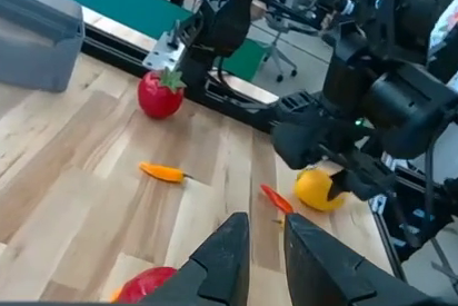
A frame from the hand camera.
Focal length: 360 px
Operator: From the camera's view, to catch the red pepper at (277, 199) before it topples sideways into the red fruit at (161, 91), put the support on its left or right side?
Robot: left
Operator: Would moving the red pepper at (277, 199) rightward in the camera view bring it horizontally closer to the red fruit at (161, 91)?
Robot: no
